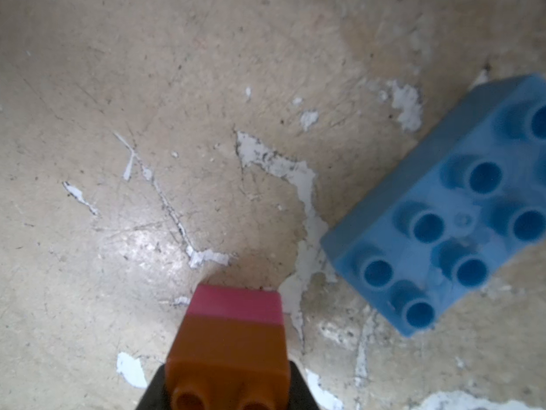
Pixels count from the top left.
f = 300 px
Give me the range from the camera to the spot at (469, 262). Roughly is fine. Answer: ~0.09m.
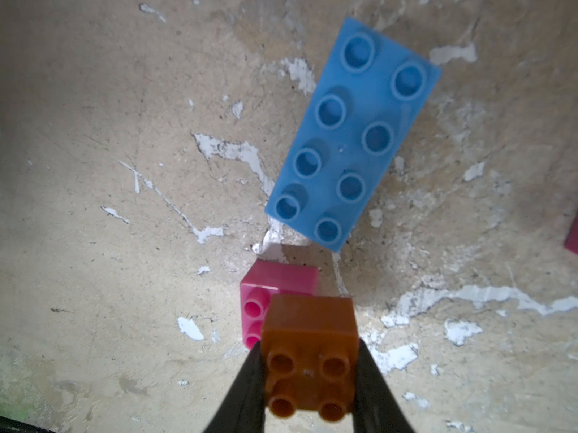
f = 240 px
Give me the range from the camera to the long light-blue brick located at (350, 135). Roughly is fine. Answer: ~0.08m.
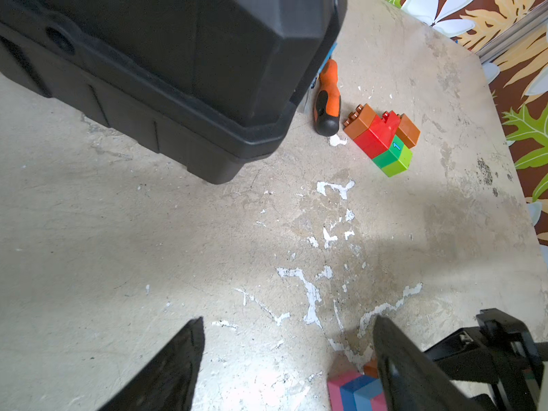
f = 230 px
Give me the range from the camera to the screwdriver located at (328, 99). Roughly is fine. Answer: ~0.27m.
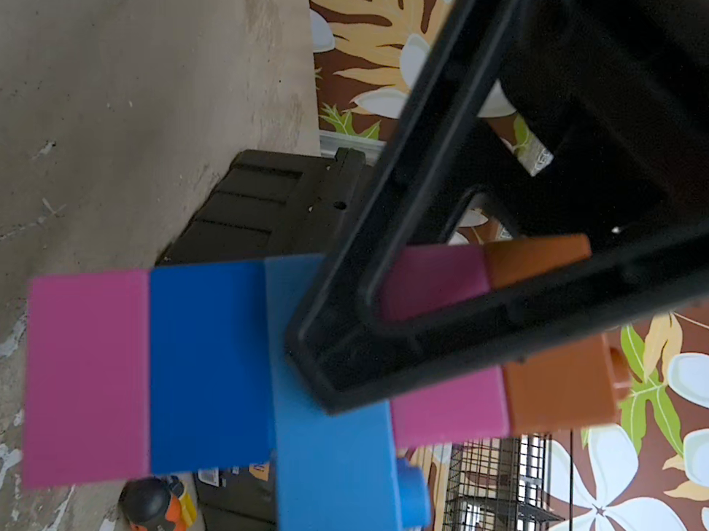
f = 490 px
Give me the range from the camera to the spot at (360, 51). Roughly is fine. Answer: ~0.73m.
